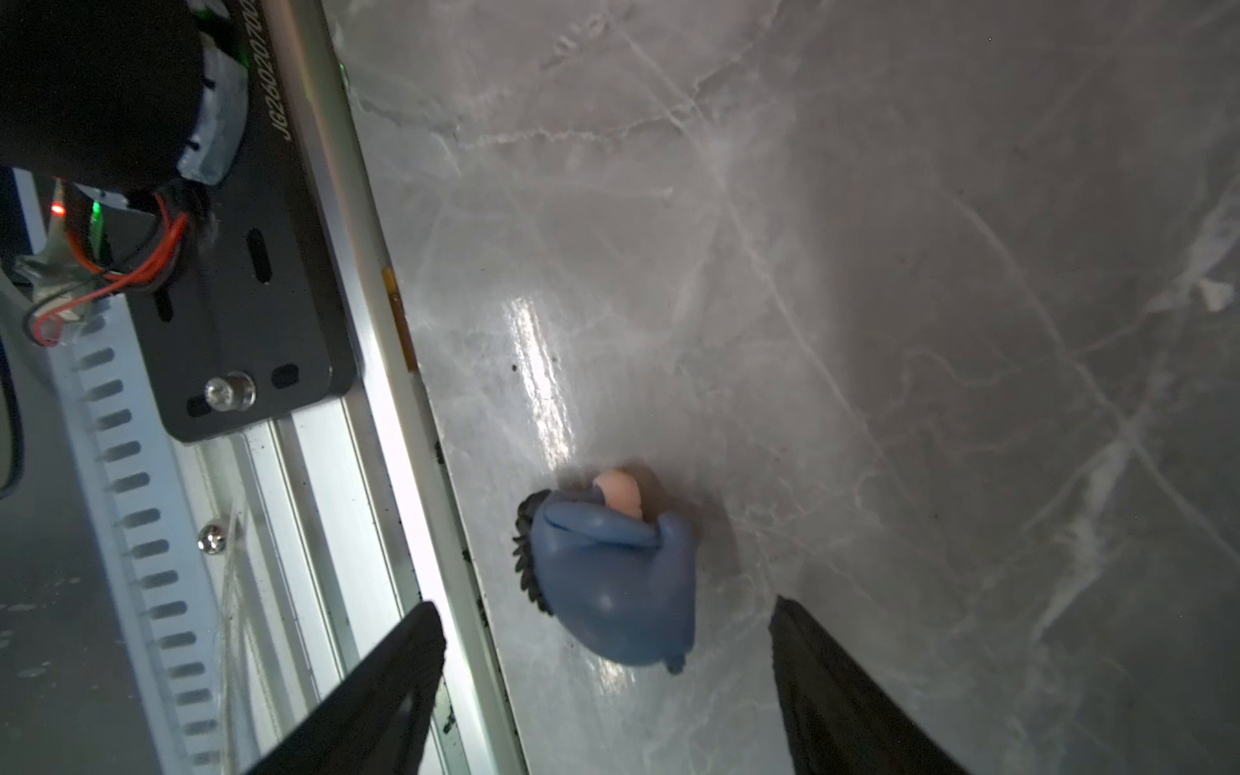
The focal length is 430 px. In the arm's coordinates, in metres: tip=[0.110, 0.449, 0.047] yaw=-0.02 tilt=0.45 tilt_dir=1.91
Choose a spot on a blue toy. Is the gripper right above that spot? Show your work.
Blue toy: at (604, 569)
Spot straight below the gripper: (613, 612)
Offset right in the picture ≈ -0.003 m
Offset up in the picture ≈ 0.008 m
Picture right, in the arm's axes = (cos(yaw), sin(yaw)) = (cos(-0.02), sin(-0.02)) = (1.000, -0.020)
Picture up, in the arm's axes = (-sin(yaw), cos(yaw)) = (0.020, 1.000)
Move = offset right × picture right + offset up × picture up = -0.003 × (1.000, -0.020) + 0.008 × (0.020, 1.000) = (-0.003, 0.008) m
Goal = tip + move = (0.110, 0.449) + (-0.003, 0.008) = (0.107, 0.457) m
Length of the move = √((-0.003)² + 0.008²) = 0.009 m
Lined up (within 0.02 m)? 0.009 < 0.02, so yes
